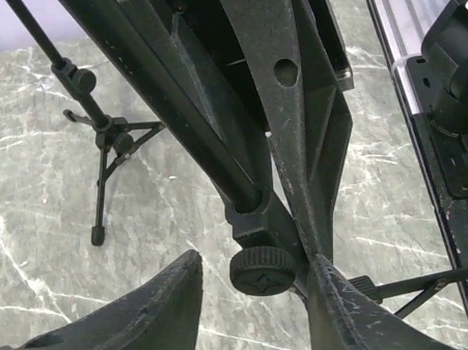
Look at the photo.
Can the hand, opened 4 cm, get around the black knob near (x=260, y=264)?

Yes

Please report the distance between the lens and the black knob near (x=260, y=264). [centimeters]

14.5

